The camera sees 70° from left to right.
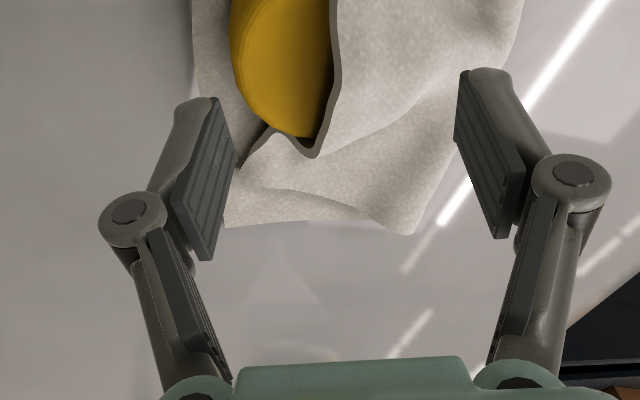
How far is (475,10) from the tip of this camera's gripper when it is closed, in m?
0.095

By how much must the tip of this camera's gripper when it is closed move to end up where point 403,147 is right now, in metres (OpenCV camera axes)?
(0.037, -0.008, 0.101)

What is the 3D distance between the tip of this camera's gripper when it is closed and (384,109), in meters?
0.047

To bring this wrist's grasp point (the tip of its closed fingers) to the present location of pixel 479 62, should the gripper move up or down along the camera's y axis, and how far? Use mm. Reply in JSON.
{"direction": "up", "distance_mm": 36}

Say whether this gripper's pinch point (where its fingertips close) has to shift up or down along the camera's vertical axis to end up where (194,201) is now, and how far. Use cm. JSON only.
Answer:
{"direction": "down", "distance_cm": 2.0}

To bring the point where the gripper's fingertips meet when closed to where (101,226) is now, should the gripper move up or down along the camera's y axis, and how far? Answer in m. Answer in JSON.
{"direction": "down", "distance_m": 0.025}

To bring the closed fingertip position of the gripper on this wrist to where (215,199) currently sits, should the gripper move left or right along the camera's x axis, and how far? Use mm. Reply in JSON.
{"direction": "left", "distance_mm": 35}

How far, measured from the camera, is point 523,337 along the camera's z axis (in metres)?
0.078

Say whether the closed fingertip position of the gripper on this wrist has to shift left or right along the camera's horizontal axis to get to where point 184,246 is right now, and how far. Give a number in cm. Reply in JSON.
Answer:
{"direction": "left", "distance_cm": 4.1}

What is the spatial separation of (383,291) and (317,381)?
0.982ft

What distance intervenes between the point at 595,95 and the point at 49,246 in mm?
312

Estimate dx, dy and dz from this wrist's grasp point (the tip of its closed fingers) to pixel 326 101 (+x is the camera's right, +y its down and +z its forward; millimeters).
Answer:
(-4, -19, 41)

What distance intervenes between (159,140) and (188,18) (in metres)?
0.062

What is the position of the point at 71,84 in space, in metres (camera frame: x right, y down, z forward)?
(-0.103, -0.048, 0.188)

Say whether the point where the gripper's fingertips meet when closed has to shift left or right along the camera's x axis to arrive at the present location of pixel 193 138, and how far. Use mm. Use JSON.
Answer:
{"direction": "left", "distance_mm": 40}

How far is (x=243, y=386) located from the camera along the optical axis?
0.205 feet

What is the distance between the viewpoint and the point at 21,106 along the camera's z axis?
0.625ft

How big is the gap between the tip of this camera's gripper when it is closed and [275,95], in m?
0.046

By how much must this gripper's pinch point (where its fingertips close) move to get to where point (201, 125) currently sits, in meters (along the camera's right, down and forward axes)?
(-0.039, -0.001, -0.010)

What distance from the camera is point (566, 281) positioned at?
0.281 feet
